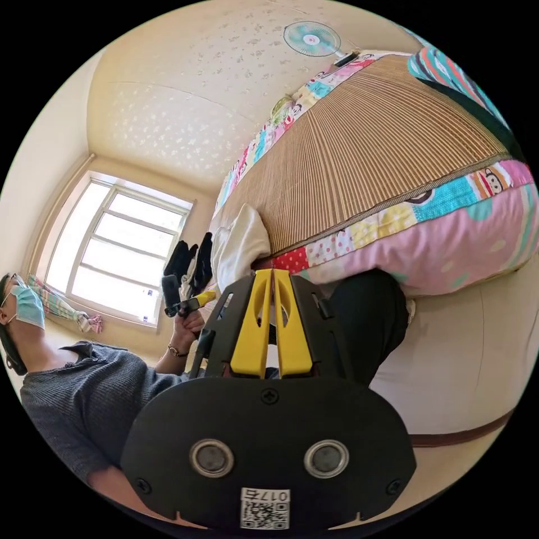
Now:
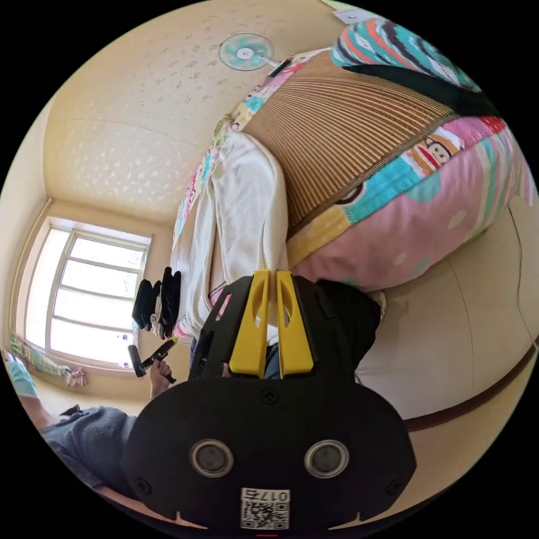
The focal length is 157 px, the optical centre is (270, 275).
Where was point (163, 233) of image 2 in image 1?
[205, 201]
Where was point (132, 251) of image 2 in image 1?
[171, 213]
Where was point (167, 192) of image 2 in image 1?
[216, 161]
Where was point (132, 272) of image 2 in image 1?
[169, 232]
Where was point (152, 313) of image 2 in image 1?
[184, 274]
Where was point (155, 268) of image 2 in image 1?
[193, 232]
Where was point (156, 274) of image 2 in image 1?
[193, 238]
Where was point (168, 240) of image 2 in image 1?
[209, 207]
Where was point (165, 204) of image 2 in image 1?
[212, 172]
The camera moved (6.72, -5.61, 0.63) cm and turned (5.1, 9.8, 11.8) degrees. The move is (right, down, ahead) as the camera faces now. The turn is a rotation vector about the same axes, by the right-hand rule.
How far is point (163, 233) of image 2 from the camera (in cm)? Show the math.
Same point in image 1: (205, 201)
Lens distortion: too large to triangulate
Estimated depth ≈ 207.2 cm
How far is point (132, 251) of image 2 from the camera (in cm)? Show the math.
Same point in image 1: (171, 213)
Lens distortion: too large to triangulate
Estimated depth ≈ 190.2 cm
